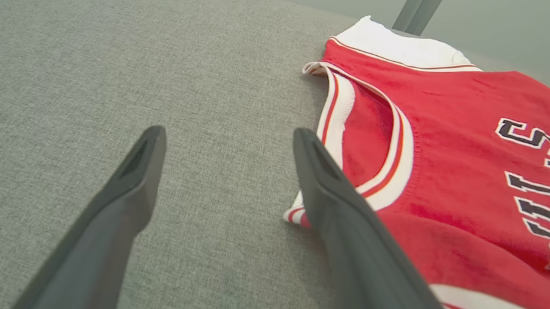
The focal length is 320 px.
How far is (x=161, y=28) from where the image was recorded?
0.277 metres

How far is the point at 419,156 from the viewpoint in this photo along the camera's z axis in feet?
0.769

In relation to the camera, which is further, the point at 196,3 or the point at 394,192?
the point at 196,3

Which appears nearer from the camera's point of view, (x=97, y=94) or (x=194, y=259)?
(x=194, y=259)

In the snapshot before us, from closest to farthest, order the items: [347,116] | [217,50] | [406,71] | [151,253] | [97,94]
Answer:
[151,253], [97,94], [347,116], [217,50], [406,71]

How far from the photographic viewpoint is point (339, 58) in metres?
0.294

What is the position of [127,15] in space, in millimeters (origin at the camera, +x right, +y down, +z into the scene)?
(-143, -136, 280)

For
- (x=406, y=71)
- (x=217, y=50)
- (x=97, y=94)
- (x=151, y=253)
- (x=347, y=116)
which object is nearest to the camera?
(x=151, y=253)

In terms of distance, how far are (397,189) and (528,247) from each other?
70mm

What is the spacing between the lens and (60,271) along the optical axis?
5.8cm

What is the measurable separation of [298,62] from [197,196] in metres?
0.169

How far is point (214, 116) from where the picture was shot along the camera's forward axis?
0.721 feet

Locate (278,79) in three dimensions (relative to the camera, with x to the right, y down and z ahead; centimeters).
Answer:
(0.3, -6.4, 26.6)

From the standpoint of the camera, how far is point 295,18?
1.196 ft

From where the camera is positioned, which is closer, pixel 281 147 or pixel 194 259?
pixel 194 259

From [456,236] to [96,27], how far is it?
30.2cm

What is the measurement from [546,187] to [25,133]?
1.092ft

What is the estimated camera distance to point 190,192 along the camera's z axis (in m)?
0.181

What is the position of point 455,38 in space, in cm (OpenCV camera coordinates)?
(40.5, -26.3, 75.9)

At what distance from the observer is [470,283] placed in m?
0.162

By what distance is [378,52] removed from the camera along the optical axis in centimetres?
33.3

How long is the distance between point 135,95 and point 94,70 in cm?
4.4

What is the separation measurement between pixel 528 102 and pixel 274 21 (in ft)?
0.788
